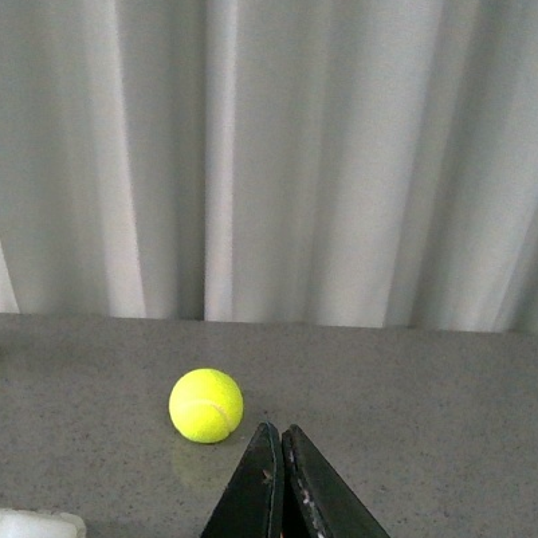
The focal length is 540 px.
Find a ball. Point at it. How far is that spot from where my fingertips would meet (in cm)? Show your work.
Where the fingertips would meet: at (265, 439), depth ≈ 10.0 cm
Ball: at (205, 400), depth ≈ 47.6 cm
Ahead = object depth − fingertip depth = 47.6 − 10.0 = 37.6 cm
Right of the fingertips ≈ -2.3 cm
Down from the fingertips ≈ 5.0 cm
Distance = √(ahead² + right² + down²) = √(37.6² + (-2.3)² + 5.0²) = 38.0 cm
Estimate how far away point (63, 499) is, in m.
0.442
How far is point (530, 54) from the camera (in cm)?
54.6
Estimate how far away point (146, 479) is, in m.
0.466
